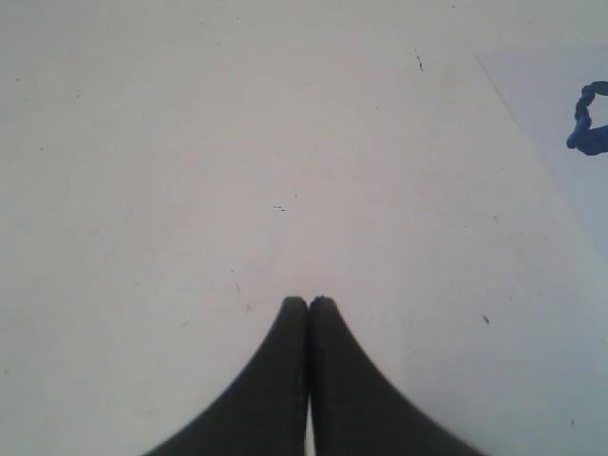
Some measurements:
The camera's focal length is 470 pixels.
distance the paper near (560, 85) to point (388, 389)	41 cm.
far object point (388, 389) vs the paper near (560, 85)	The paper near (560, 85).
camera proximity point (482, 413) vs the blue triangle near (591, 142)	Point (482, 413).
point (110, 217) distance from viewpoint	33 cm.
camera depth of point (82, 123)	41 cm.
